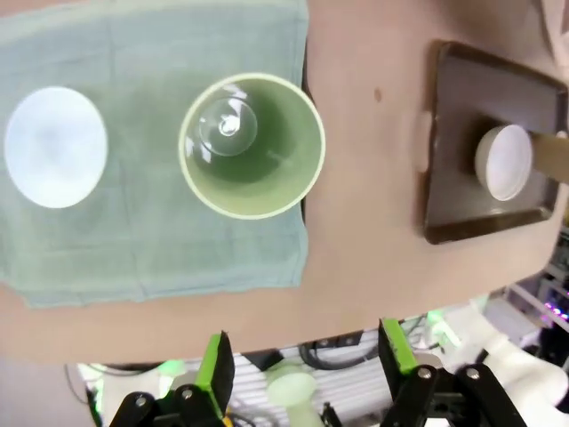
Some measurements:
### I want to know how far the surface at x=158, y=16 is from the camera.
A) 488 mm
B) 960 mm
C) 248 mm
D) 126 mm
C)

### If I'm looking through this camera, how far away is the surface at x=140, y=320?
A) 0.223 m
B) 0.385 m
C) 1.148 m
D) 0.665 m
B)

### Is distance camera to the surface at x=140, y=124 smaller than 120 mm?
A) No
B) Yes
A)

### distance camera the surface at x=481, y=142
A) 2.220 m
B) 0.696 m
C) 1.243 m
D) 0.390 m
D)

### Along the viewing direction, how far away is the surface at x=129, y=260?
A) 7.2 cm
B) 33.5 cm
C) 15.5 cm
B)

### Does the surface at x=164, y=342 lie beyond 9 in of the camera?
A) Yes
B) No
A)

